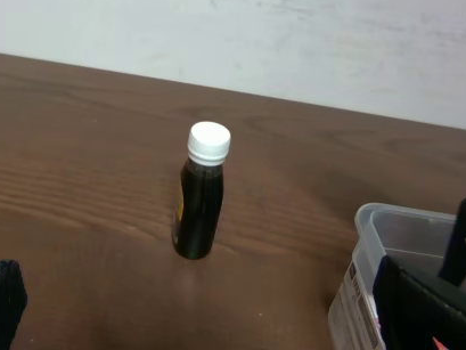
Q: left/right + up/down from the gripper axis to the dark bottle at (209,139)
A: right: 13 millimeters, down: 38 millimeters
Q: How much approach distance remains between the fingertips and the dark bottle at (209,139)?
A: 165 millimeters
